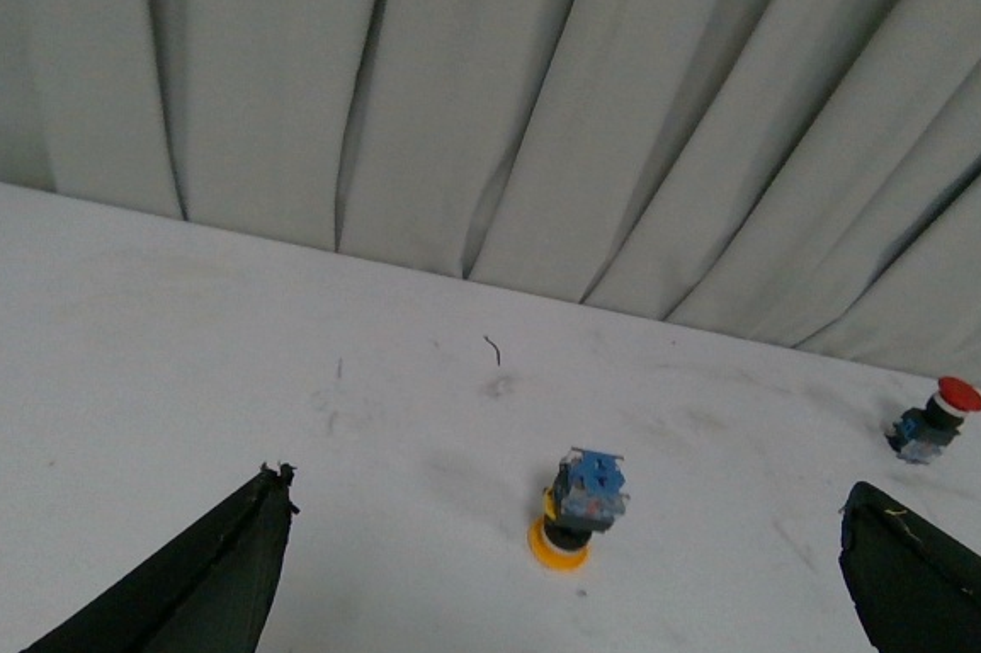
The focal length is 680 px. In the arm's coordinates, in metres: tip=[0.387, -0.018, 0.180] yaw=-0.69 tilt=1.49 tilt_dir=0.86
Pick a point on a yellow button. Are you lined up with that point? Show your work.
Yellow button: at (578, 509)
Where the gripper would land if lowered straight down: below the picture
Gap right in the picture ≈ 0.092 m
Gap up in the picture ≈ 0.177 m
Picture right, in the arm's axes = (cos(yaw), sin(yaw)) = (cos(-0.69), sin(-0.69)) = (0.771, -0.637)
Picture up, in the arm's axes = (-sin(yaw), cos(yaw)) = (0.637, 0.771)
Move = gap right · picture right + gap up · picture up = 0.092 · (0.771, -0.637) + 0.177 · (0.637, 0.771) = (0.184, 0.078) m
Goal = tip + move = (0.387, -0.018) + (0.184, 0.078) = (0.571, 0.060) m
Distance to move = √(0.184² + 0.078²) = 0.200 m
Lined up (within 0.02 m)? 0.200 ≥ 0.02, so no
